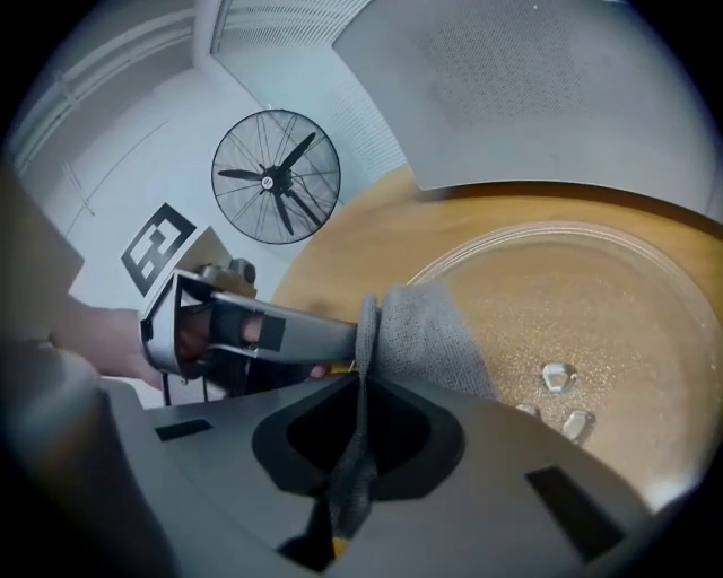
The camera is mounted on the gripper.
Compute the depth of the spot at (330, 244) in camera coordinates. (in inches) Roughly is fine. Return JSON. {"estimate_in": 15}
Compute the depth of the grey cloth near (435, 329) in camera coordinates. (in inches) Roughly is fine. Return JSON. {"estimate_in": 4}
Compute the depth of the spot at (453, 366) in camera coordinates. (in inches) Roughly is fine. Return JSON. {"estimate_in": 4}
Compute the depth of the spot at (247, 324) in camera coordinates. (in inches) Roughly is fine. Return JSON. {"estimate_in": 3}
